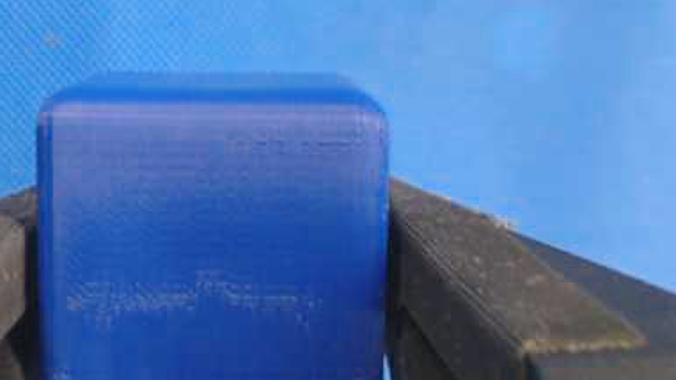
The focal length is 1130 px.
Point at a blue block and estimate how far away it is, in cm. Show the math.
Location: (213, 205)
Opposite edges: (39, 245), (385, 245)
Size in the image = 385 - 39 = 346 px
Actual size ~ 4.0 cm
Depth = focal length * actual size / size in the image = 1130 * 4.0 / 346 = 13.1 cm
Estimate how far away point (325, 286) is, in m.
0.131
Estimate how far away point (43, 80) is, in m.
0.222
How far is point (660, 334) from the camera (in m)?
0.096
